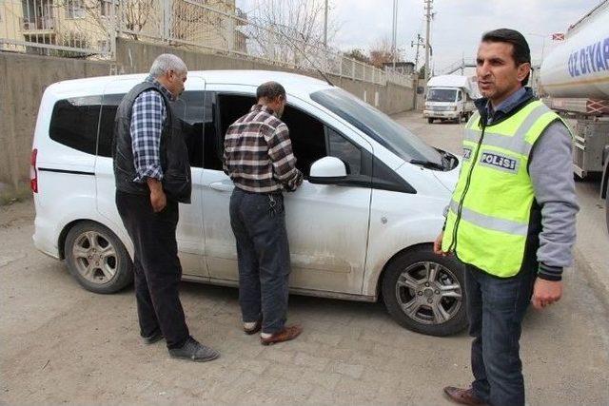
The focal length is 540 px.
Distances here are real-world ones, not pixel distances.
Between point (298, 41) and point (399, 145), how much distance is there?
1637cm

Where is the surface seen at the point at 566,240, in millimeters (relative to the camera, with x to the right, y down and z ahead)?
(1014, 144, 2096)

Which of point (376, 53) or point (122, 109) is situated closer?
point (122, 109)

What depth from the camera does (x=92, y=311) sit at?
13.8 feet

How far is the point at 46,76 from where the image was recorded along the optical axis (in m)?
7.82

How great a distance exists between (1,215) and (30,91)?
182cm

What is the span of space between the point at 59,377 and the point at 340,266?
75.9 inches

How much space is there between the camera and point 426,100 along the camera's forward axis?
31703 mm

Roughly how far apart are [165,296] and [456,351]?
1940mm

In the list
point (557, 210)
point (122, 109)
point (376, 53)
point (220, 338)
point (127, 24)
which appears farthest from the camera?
point (376, 53)

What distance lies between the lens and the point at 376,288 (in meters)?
3.87

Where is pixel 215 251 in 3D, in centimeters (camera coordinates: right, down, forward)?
(-67, 36, 407)

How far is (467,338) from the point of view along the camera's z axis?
3.77 meters

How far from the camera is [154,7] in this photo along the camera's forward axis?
424 inches

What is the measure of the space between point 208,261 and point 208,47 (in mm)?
9689

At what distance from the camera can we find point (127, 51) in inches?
375

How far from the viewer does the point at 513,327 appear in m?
2.39

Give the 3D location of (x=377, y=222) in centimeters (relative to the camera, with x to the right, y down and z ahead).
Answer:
(50, 13, 370)

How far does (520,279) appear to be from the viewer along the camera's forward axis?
90.9 inches

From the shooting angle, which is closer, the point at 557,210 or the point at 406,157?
the point at 557,210

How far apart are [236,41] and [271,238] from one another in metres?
12.0

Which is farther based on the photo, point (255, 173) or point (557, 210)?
point (255, 173)

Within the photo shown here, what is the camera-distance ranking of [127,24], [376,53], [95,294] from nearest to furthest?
1. [95,294]
2. [127,24]
3. [376,53]
